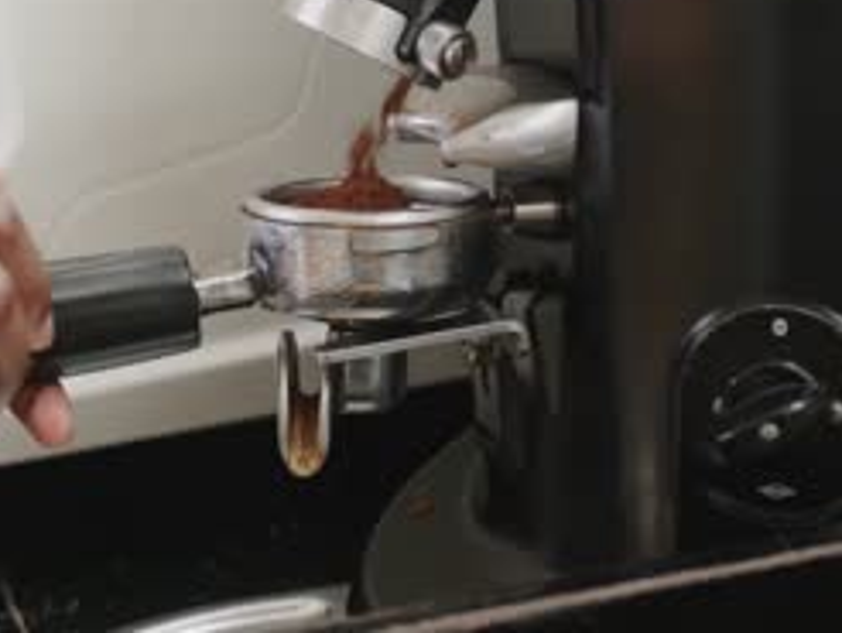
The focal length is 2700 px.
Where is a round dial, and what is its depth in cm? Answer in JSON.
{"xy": [778, 412], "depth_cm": 73.9}
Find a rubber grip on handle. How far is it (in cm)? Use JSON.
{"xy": [83, 330], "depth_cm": 70.2}
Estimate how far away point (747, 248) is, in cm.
74.6
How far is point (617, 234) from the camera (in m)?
0.76
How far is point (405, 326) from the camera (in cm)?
76.5
